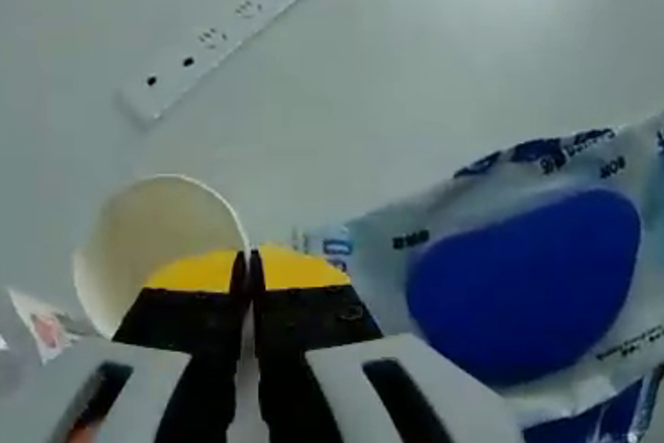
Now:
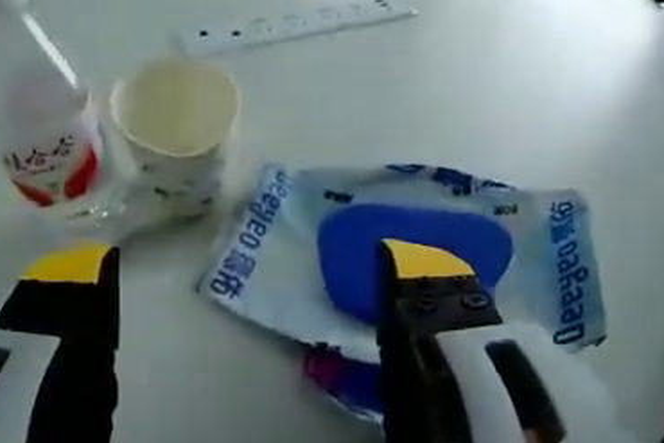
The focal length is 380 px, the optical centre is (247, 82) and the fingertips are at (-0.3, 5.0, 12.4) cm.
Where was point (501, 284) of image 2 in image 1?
[638, 266]
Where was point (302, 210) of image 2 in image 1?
[375, 278]
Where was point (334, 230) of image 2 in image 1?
[427, 285]
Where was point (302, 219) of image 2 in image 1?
[380, 290]
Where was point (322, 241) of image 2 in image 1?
[415, 309]
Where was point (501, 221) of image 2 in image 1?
[614, 185]
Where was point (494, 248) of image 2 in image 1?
[619, 226]
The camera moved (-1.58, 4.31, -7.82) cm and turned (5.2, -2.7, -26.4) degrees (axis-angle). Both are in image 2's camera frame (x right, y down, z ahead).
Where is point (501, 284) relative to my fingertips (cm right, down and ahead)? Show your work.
Same point in image 1: (638, 266)
Lens distortion: too large to triangulate
Depth by eye ≈ 13.9 cm
Right of the camera ≈ 12.8 cm
Down from the camera ≈ 10.2 cm
From the fingertips = (right, down, depth) − fingertips = (12.8, 10.2, 13.9) − (-0.3, 5.0, 12.4) = (13.1, 5.2, 1.5) cm
Between the fingers? no
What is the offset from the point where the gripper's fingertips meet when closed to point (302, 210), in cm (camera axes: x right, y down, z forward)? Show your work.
Same point in image 1: (375, 278)
Lens distortion: too large to triangulate
Depth by eye ≈ 21.7 cm
Right of the camera ≈ 3.3 cm
Down from the camera ≈ 7.7 cm
From the fingertips = (right, down, depth) − fingertips = (3.3, 7.7, 21.7) − (-0.3, 5.0, 12.4) = (3.6, 2.7, 9.3) cm
Between the fingers? no
